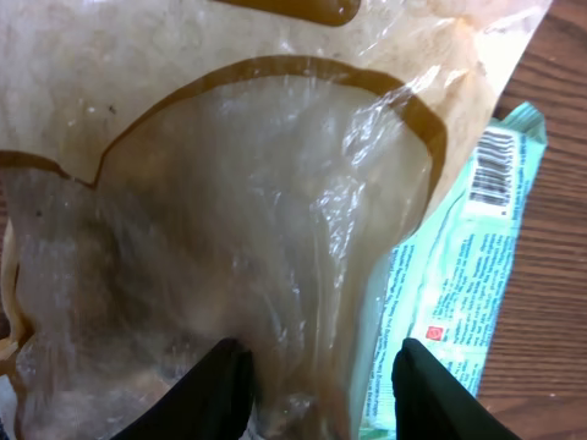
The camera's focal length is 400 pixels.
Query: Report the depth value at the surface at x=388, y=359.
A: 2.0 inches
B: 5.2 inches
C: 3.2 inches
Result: B
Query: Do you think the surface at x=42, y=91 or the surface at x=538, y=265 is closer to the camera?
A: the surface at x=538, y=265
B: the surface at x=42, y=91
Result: B
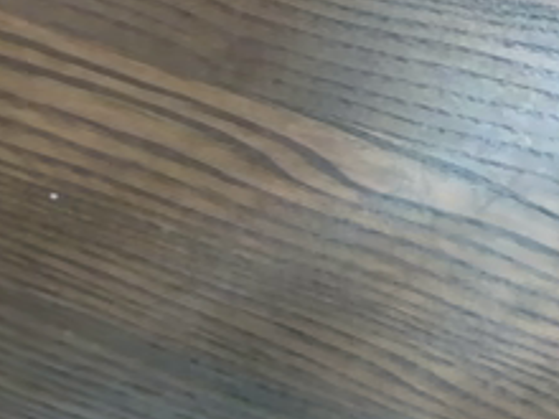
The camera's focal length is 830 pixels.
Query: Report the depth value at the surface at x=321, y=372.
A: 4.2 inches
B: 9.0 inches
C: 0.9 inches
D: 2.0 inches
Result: B
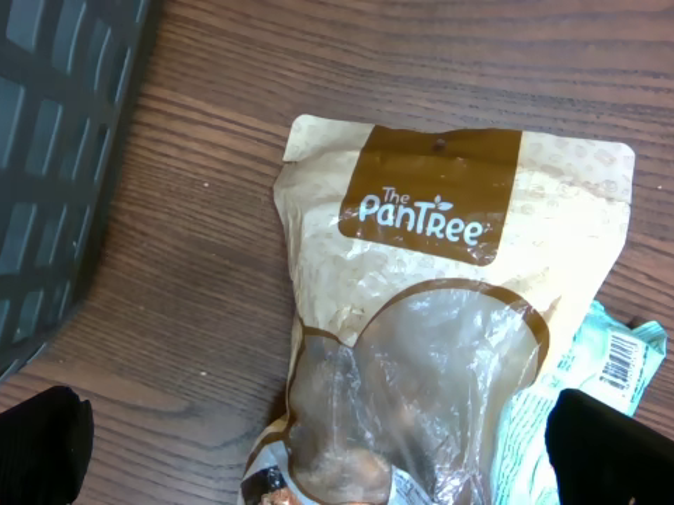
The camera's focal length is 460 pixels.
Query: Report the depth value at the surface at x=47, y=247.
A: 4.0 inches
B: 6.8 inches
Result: B
